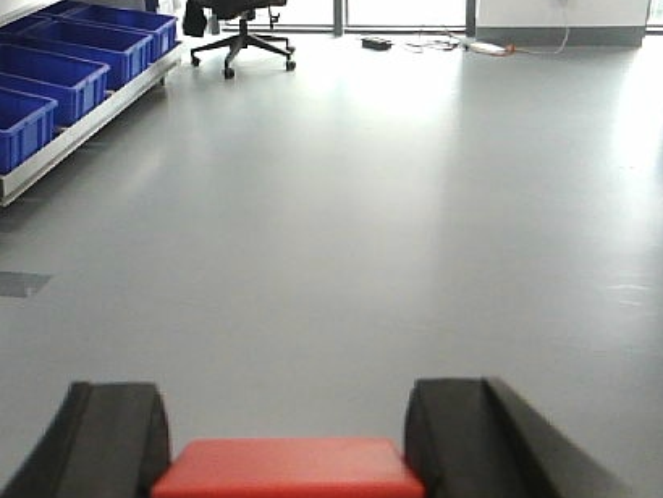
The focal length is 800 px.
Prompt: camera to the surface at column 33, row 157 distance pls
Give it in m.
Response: 2.54 m

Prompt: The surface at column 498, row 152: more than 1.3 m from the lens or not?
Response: yep

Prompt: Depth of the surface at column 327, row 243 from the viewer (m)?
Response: 2.44 m

